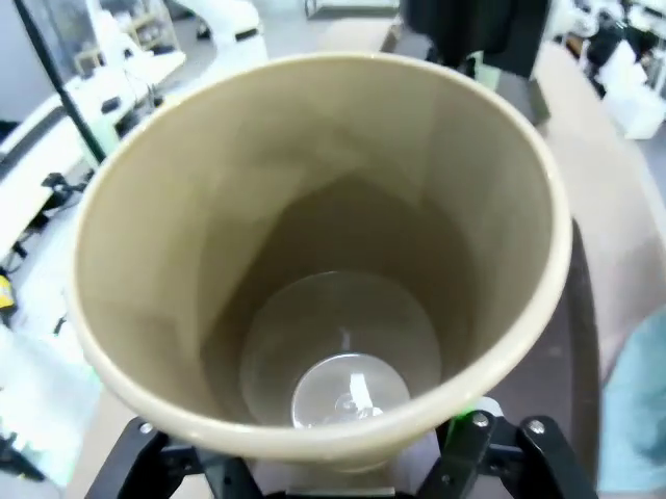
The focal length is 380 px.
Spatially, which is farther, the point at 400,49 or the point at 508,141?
the point at 400,49

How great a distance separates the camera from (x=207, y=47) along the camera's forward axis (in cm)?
312.9

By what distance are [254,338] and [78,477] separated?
29.6 centimetres

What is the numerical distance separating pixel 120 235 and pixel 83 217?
13 millimetres

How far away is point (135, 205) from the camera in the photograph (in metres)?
0.09

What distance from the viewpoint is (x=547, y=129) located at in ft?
1.59

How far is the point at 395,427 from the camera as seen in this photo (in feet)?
0.16

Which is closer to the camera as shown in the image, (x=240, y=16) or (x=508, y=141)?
(x=508, y=141)

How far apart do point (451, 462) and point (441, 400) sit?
0.04 m

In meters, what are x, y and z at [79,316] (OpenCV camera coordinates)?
(-0.050, 0.011, 0.061)

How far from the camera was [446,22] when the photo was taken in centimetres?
16.7

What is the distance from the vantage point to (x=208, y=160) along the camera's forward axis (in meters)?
0.11

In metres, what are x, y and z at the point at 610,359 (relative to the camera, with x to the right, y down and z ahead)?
(0.254, 0.094, 0.279)

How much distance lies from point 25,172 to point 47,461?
0.76 meters

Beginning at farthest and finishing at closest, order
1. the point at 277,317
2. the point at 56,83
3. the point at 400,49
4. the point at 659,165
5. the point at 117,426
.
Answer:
1. the point at 659,165
2. the point at 400,49
3. the point at 56,83
4. the point at 117,426
5. the point at 277,317

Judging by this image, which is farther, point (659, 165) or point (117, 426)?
point (659, 165)

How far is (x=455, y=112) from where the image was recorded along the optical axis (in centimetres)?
9.3

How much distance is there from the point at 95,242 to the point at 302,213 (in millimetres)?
73

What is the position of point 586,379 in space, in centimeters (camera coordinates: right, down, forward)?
(21.1, 10.3, 26.1)

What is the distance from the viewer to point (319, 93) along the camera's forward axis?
10.5cm

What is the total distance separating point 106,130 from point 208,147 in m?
0.67

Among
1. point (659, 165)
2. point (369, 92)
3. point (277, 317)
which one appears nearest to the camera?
point (369, 92)

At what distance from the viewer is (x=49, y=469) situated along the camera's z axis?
1.196ft
